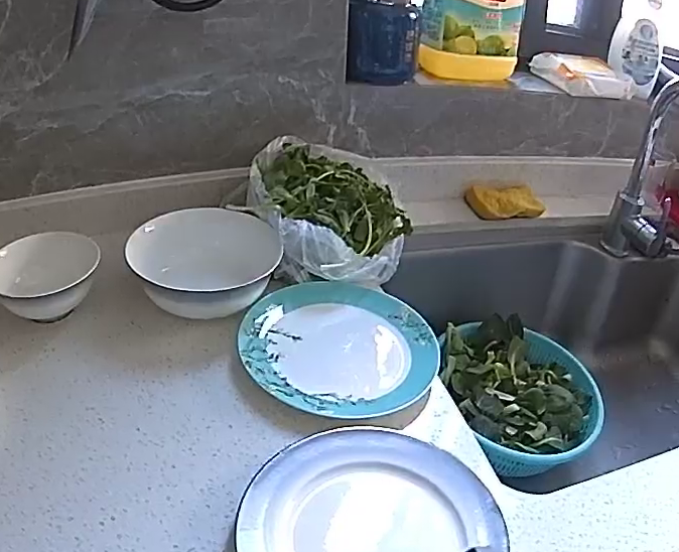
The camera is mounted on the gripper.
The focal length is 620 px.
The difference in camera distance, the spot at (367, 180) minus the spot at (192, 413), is 8.5 inches.
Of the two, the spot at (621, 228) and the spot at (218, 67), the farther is the spot at (621, 228).
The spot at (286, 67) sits 28.6 inches from the camera.
